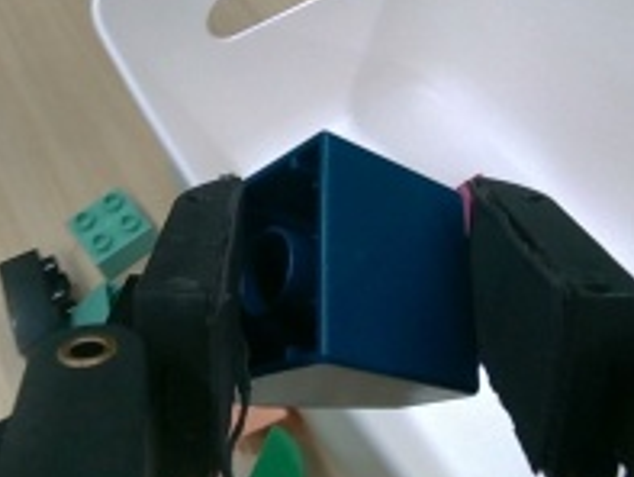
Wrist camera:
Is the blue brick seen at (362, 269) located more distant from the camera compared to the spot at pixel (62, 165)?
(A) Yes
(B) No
(B) No
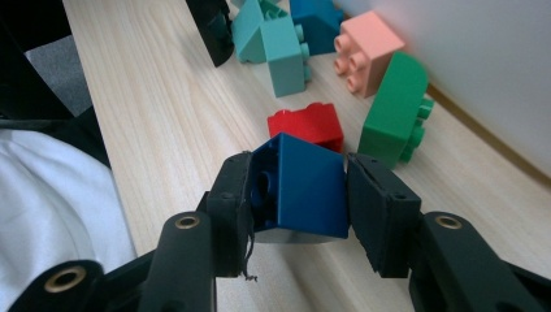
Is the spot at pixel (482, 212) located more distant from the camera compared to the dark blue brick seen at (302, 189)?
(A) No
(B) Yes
(B) Yes
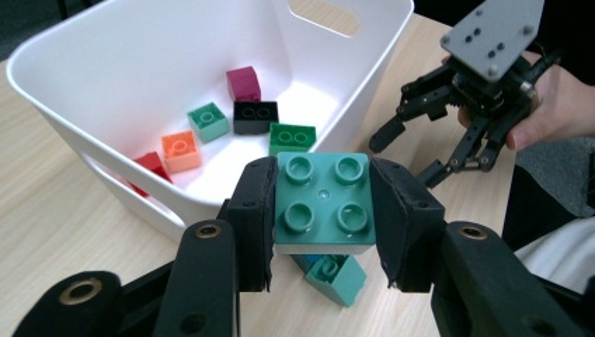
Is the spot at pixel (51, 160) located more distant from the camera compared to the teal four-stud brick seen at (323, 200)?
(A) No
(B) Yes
(B) Yes
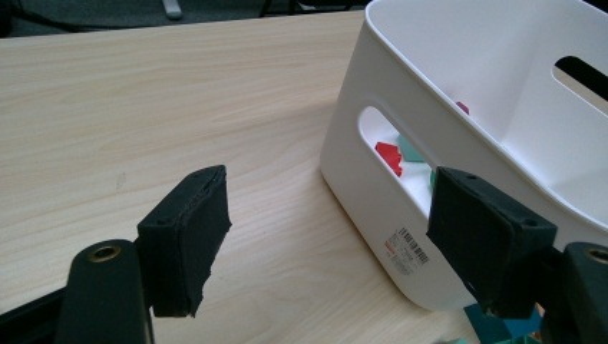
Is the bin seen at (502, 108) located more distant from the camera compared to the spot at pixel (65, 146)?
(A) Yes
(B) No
(A) Yes
